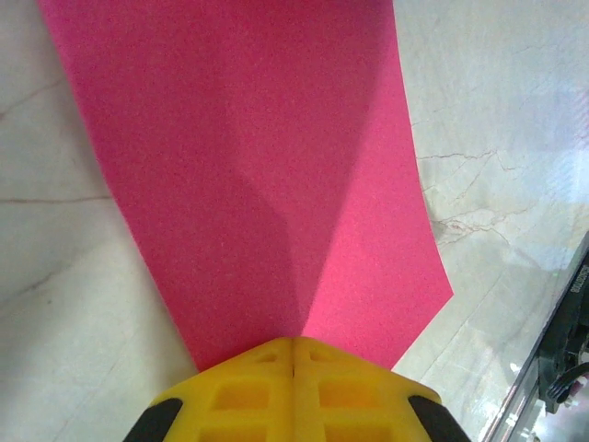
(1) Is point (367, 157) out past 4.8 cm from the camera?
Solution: Yes
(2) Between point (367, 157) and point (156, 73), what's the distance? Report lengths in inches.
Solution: Roughly 2.5 in
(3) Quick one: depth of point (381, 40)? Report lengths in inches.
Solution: Roughly 4.1 in
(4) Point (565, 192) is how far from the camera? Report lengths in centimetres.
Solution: Roughly 26.7 cm
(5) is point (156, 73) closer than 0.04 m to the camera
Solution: No
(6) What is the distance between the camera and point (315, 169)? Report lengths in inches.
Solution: Roughly 3.7 in
